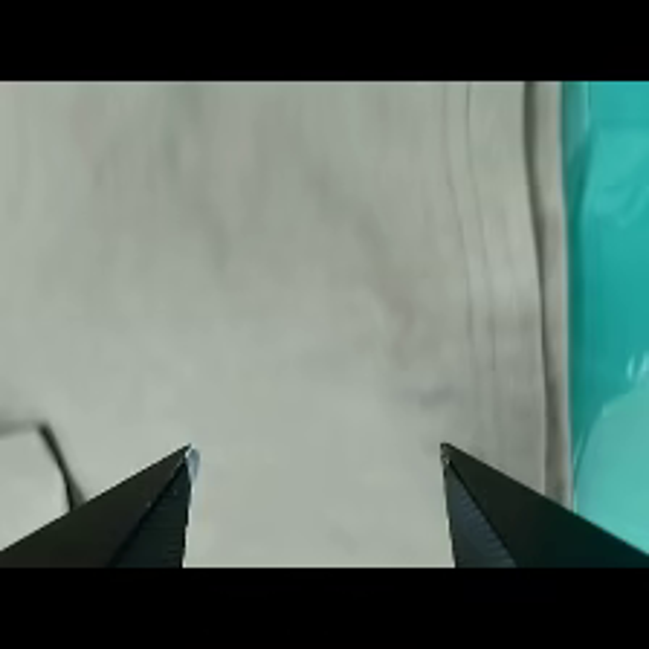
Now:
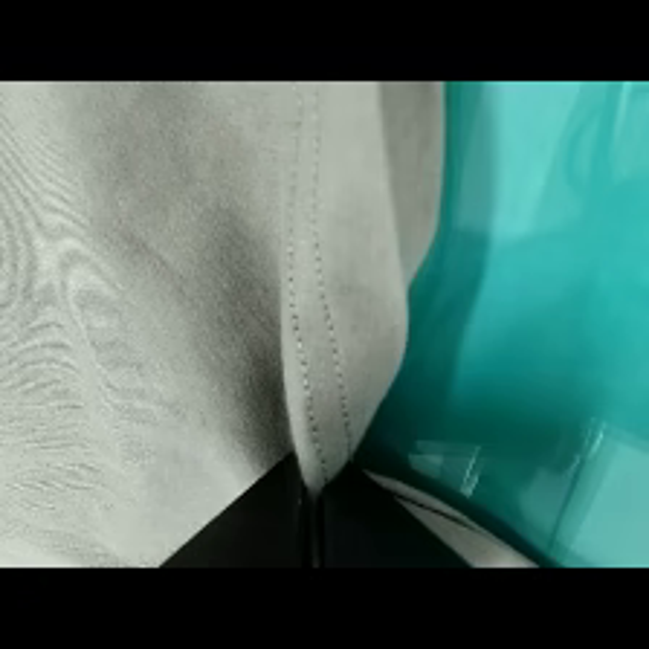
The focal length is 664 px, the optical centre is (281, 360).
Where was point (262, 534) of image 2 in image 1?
on the gripper
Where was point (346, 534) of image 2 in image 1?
on the gripper
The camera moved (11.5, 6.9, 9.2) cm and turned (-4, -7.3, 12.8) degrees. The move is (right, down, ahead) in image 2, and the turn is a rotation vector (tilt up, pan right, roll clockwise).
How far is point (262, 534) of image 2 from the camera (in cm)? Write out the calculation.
Same point in image 1: it moves with the camera, so can't triangulate
Depth ≈ 11.5 cm
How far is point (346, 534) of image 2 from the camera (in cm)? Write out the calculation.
Same point in image 1: it moves with the camera, so can't triangulate
Depth ≈ 11.5 cm
